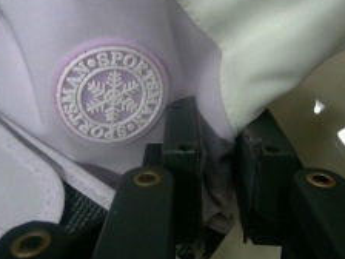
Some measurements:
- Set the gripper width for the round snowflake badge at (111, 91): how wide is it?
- Approximately 2.7 cm
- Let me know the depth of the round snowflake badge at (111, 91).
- Approximately 8.6 cm
